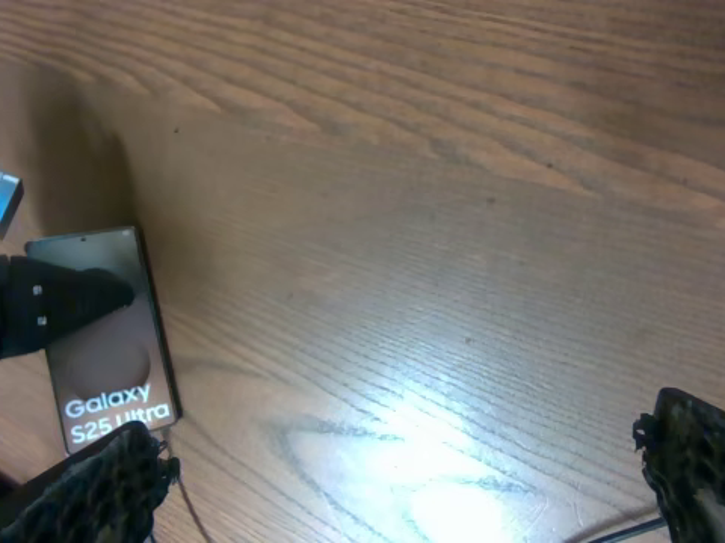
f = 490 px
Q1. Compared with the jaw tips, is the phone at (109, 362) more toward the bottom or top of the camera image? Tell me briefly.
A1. The phone at (109, 362) is nearer the top of the camera image than the jaw tips.

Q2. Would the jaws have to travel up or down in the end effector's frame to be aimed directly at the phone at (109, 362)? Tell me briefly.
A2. Go down.

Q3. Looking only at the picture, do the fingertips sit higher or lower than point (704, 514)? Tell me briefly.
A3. The fingertips are higher in the picture.

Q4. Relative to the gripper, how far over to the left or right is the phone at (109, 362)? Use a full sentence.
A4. The left/right displacement of the phone at (109, 362) relative to the tool tip is 21.3 centimetres left.

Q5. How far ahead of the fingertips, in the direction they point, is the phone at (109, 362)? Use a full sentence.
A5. Projected onto the approach axis, the distance from the fingertips to the phone at (109, 362) comes to 23.7 centimetres.

